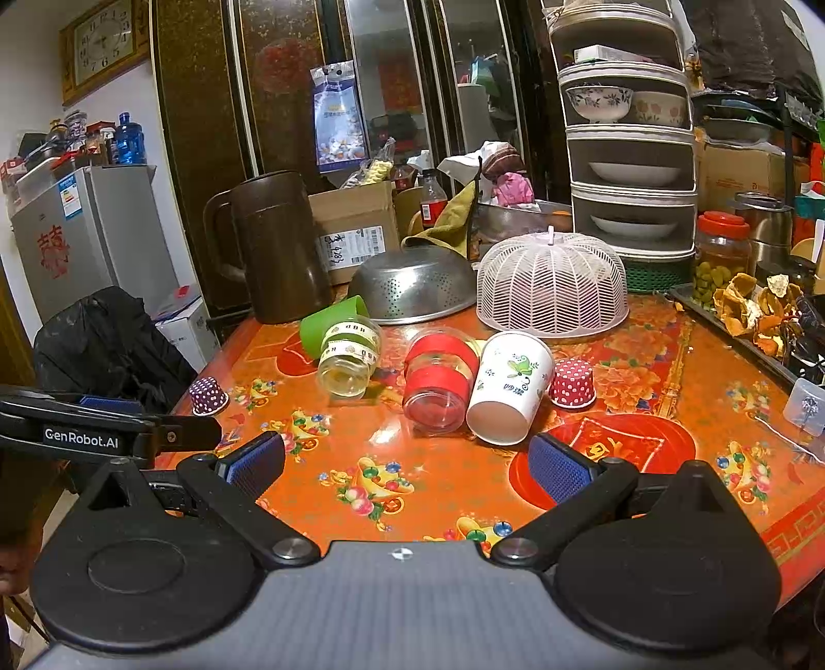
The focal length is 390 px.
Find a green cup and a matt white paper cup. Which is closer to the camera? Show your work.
Green cup: at (316, 324), depth ≈ 45.8 cm
Matt white paper cup: at (514, 378), depth ≈ 28.8 cm
Compare the depths: 28.8 < 45.8
Answer: matt white paper cup
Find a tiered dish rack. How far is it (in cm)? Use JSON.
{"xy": [657, 264], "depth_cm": 49.4}
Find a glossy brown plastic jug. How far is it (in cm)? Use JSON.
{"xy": [284, 275], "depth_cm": 61.9}
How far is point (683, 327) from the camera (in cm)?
41.2
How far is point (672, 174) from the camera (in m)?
0.443
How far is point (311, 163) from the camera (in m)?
1.070
